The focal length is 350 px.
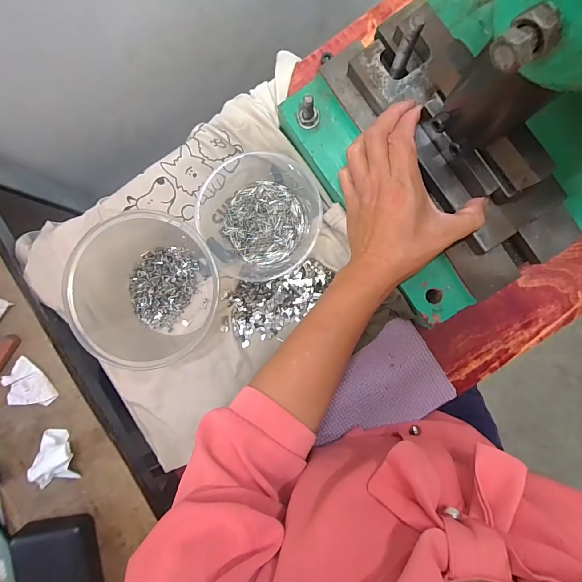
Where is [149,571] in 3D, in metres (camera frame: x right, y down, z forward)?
(-0.091, 0.180, 0.227)

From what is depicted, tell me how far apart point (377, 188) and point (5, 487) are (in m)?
0.48

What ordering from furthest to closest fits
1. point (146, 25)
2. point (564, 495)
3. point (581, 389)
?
point (581, 389) → point (146, 25) → point (564, 495)

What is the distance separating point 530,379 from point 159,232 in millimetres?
1190

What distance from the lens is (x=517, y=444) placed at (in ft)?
3.58

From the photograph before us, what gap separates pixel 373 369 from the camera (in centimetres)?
38.3

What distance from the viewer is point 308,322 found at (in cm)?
30.1

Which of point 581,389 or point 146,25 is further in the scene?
point 581,389

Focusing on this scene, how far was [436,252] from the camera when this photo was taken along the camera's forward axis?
0.28m

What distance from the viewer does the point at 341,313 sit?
28.4 cm

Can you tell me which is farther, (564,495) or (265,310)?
(265,310)

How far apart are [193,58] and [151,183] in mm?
212

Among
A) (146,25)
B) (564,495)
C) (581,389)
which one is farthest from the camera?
(581,389)

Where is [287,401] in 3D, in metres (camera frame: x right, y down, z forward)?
(-0.003, 0.086, 0.275)

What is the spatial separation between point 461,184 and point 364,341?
17.7 centimetres

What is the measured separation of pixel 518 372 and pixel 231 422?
3.711 feet

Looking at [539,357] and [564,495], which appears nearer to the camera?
[564,495]

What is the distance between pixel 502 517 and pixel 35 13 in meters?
0.57

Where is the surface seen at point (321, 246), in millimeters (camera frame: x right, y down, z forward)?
(33, -47, 372)

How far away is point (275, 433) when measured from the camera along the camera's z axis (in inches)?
10.61

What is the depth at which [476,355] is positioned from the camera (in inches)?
15.32

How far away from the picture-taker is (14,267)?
1.260 ft

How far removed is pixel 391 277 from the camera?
28.2 centimetres
